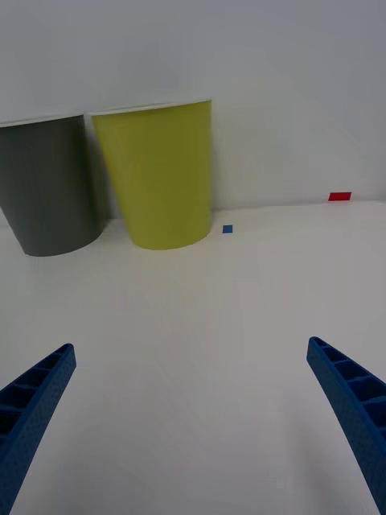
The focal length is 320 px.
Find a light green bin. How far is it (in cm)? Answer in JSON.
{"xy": [161, 173], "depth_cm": 48.1}
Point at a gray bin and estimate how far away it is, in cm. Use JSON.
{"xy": [50, 186], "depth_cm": 51.8}
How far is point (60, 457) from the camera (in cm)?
25.0
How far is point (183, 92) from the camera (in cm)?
58.0
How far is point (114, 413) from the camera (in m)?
0.281
